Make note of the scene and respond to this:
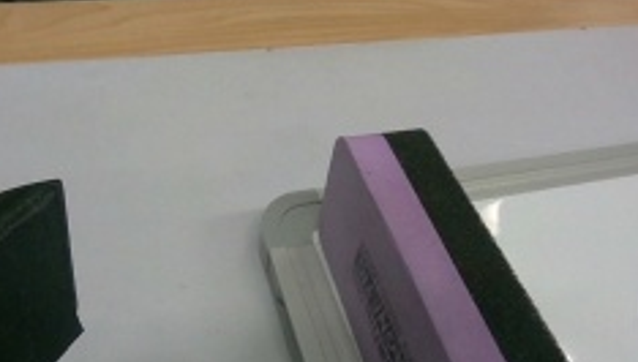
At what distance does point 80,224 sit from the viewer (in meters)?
0.218

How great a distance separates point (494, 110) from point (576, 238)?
0.292 feet

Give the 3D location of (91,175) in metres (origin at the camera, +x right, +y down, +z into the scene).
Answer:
(-0.092, -0.002, 0.235)

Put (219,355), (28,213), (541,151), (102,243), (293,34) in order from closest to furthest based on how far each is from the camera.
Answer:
(28,213) → (219,355) → (102,243) → (541,151) → (293,34)

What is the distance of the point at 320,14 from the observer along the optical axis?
0.382m

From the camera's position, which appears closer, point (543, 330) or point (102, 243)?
point (543, 330)

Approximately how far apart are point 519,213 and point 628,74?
155mm

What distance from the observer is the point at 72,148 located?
0.804 feet

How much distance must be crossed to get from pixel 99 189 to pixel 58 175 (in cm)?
1.8

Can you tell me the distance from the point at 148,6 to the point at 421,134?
0.815ft

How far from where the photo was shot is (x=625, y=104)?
31.4cm

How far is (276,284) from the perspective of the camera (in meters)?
0.198

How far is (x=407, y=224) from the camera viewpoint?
15.5cm

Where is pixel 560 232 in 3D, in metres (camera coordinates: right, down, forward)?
(0.093, 0.020, 0.231)

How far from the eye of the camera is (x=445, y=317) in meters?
0.136

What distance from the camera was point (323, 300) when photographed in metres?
0.192

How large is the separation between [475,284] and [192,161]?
142 millimetres

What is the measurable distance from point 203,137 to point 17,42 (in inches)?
5.84

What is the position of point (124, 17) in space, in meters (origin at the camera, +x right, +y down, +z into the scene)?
(-0.118, -0.099, 0.355)

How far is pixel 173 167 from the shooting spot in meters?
0.244

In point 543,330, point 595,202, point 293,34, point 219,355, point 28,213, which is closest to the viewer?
point 28,213

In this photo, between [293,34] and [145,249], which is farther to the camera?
[293,34]
